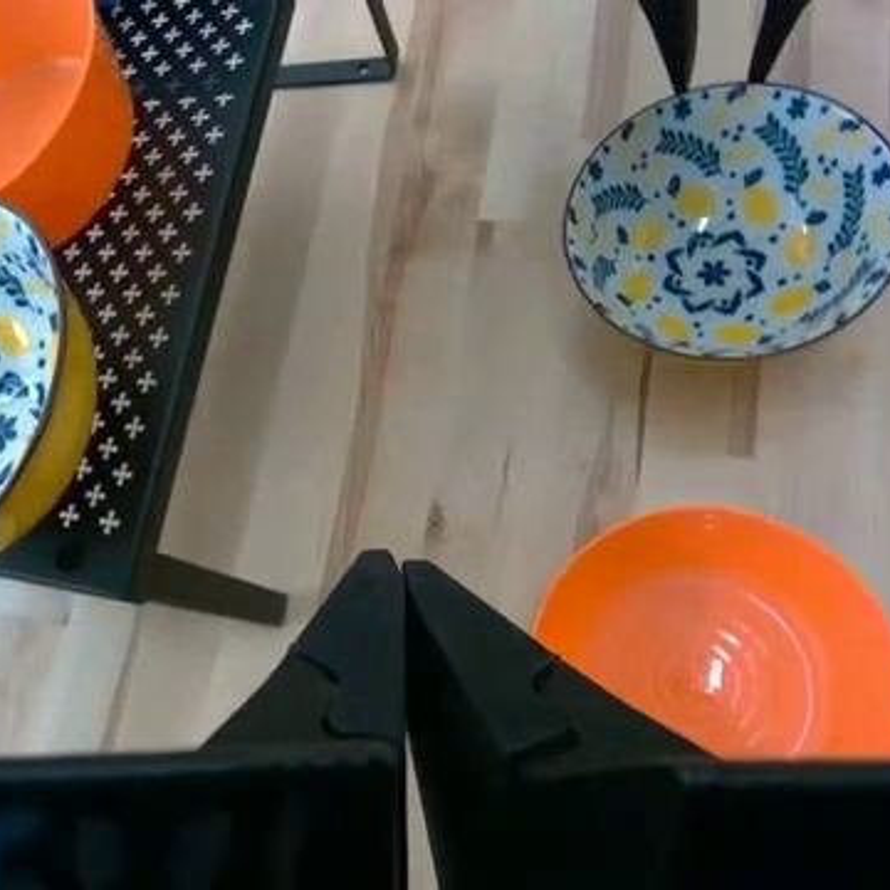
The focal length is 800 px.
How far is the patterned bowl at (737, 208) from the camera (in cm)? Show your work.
Actual size ≈ 11.0 cm
Edge pixels: (737, 85), (737, 357)
Size in the image = 357 − 85 = 272 px
Depth = focal length × actual size / size in the image = 800 × 11.0 / 272 = 32.4 cm
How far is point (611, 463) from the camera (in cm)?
34.5
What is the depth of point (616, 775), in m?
0.045
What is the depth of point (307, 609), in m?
0.371
